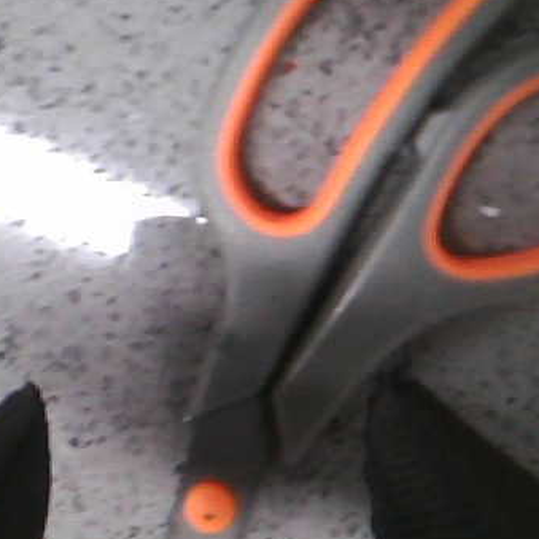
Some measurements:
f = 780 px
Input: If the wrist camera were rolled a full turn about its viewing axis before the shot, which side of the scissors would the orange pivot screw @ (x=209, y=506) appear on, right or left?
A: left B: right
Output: A
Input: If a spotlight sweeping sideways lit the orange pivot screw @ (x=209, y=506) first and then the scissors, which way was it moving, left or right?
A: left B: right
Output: B
